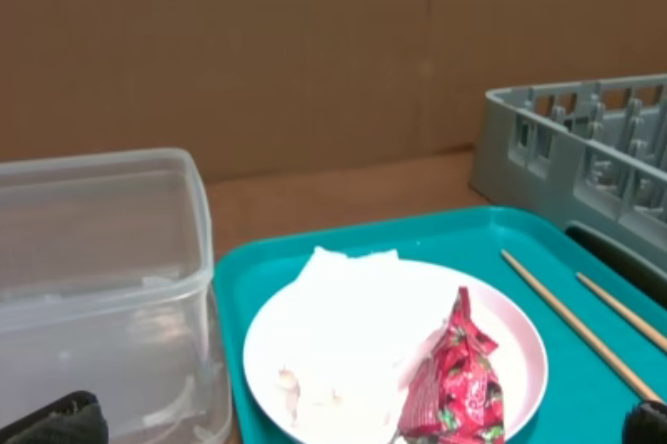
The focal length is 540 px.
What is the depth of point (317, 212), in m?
0.55
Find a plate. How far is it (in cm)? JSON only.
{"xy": [519, 359], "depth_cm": 34.5}
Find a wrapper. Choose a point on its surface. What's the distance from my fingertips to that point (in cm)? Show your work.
Where the fingertips would meet: pixel (362, 422), depth ≈ 9.5 cm
Wrapper: pixel (452, 431), depth ≈ 25.6 cm
Forward = object depth − fingertip depth = 25.6 − 9.5 = 16.1 cm
Right of the fingertips ≈ 4.1 cm
Down from the fingertips ≈ 6.2 cm
Total distance = √(forward² + right² + down²) = √(16.1² + 4.1² + 6.2²) = 17.7 cm
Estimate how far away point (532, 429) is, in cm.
30.8
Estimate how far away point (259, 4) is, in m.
0.54
